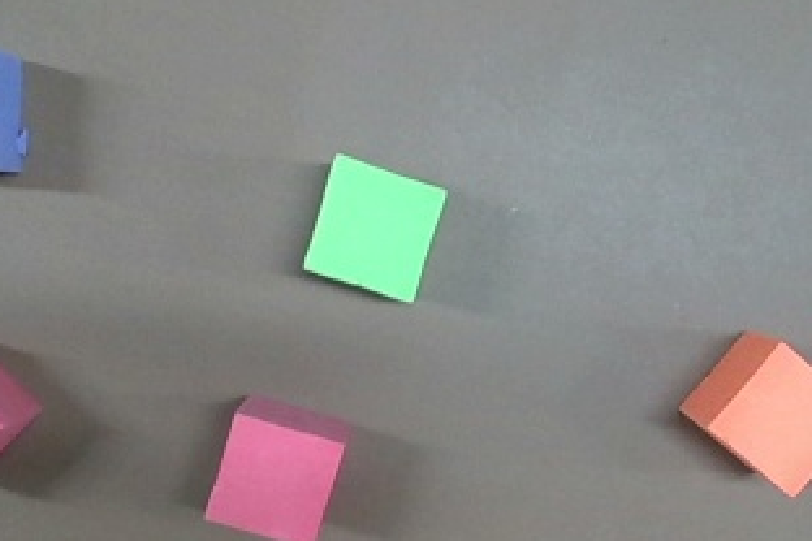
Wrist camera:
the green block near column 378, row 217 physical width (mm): 57
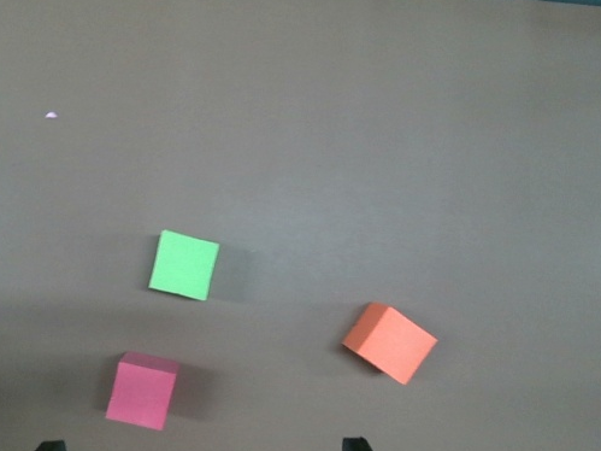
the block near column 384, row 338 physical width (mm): 79
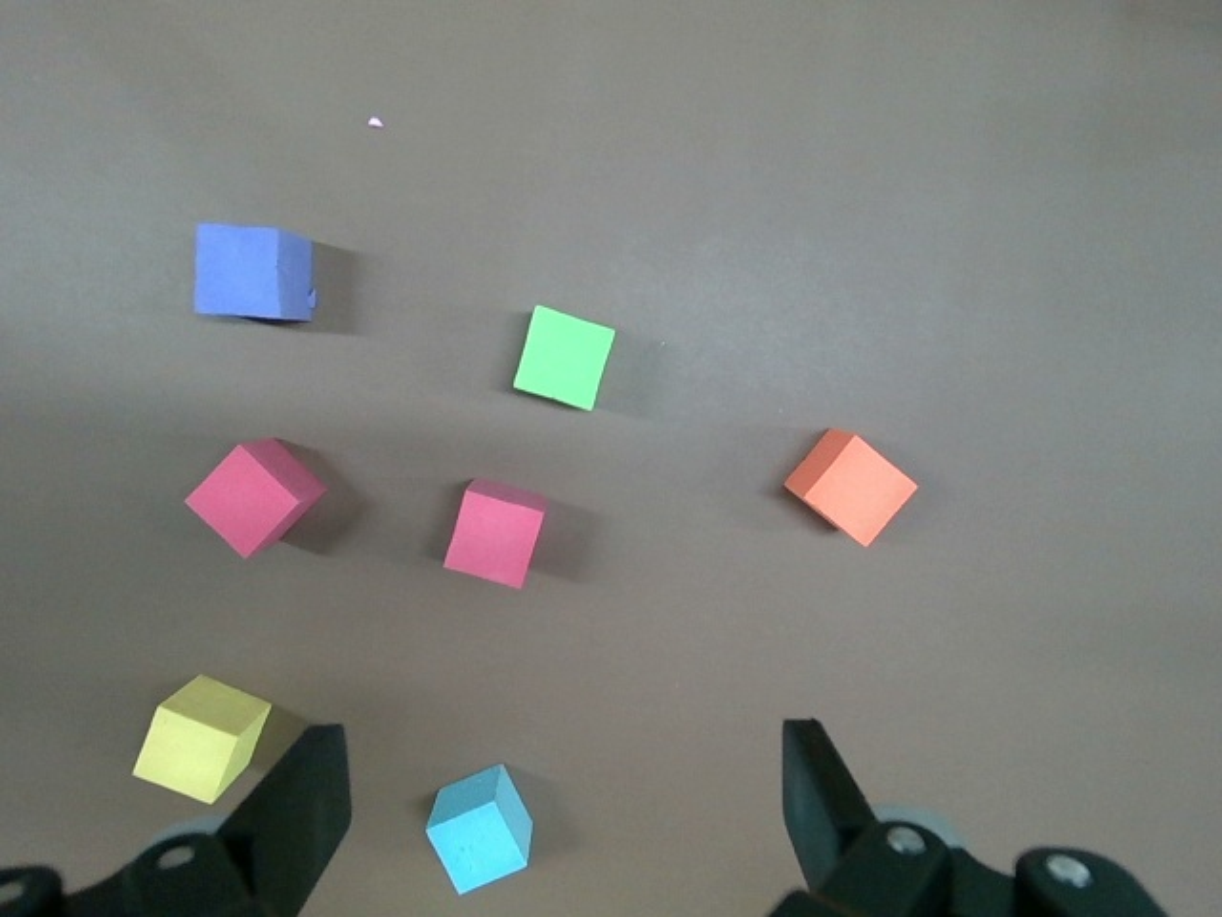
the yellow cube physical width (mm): 76
